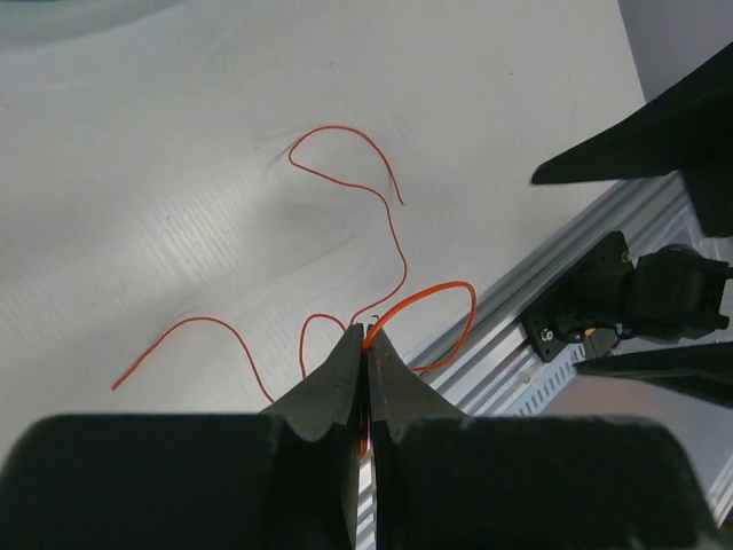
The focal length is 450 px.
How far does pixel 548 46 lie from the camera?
0.500m

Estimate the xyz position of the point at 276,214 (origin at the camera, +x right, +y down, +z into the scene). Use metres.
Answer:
(-0.074, -0.054, 0.359)

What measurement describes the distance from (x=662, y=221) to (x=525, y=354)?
31.5cm

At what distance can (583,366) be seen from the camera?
18.9 centimetres

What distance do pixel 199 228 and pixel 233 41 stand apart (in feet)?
0.471

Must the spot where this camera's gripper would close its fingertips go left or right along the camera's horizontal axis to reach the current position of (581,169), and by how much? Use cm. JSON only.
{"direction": "right", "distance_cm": 10.4}

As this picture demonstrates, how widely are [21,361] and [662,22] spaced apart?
78.7cm

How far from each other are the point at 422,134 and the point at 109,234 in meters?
0.277

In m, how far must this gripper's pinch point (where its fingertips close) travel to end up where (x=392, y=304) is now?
0.266

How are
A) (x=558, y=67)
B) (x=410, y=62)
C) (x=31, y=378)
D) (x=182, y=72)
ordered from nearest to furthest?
(x=31, y=378) → (x=182, y=72) → (x=410, y=62) → (x=558, y=67)

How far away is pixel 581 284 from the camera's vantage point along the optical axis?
20.08 inches

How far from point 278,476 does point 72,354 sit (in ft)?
1.064

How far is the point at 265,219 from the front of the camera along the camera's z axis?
354 millimetres

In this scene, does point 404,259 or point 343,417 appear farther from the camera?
point 404,259

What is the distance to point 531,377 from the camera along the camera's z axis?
509 mm

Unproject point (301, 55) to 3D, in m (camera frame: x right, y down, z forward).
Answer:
(-0.055, -0.184, 0.363)

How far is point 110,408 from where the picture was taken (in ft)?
1.009

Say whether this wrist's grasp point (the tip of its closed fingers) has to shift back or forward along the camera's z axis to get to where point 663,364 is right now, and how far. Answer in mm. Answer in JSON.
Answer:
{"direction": "forward", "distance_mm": 22}

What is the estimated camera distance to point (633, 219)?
1.946ft

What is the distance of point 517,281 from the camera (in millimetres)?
493

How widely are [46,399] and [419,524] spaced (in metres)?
0.342

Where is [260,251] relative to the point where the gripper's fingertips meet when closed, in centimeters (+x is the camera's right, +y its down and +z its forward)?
(-8.4, -4.1, 20.4)

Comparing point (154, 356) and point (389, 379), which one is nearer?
point (389, 379)

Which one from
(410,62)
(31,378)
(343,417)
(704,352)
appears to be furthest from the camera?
(410,62)

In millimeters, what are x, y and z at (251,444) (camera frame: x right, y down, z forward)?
(-9, 12, 32)

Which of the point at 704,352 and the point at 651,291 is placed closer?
the point at 704,352

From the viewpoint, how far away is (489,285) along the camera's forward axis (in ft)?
1.554
